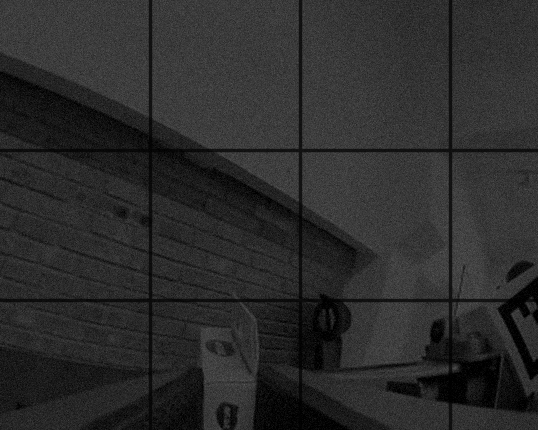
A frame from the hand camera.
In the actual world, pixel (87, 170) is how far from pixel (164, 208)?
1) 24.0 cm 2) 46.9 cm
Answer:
1
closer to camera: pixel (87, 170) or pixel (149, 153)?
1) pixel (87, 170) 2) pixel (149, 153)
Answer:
1
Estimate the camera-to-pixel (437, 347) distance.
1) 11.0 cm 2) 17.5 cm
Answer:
2
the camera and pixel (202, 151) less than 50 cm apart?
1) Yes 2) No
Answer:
2
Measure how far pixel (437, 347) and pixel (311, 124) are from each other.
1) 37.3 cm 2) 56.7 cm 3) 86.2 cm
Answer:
3
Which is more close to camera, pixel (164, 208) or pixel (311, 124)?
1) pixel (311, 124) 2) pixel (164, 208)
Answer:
2
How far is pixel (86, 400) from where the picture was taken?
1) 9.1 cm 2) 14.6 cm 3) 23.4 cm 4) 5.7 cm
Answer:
4
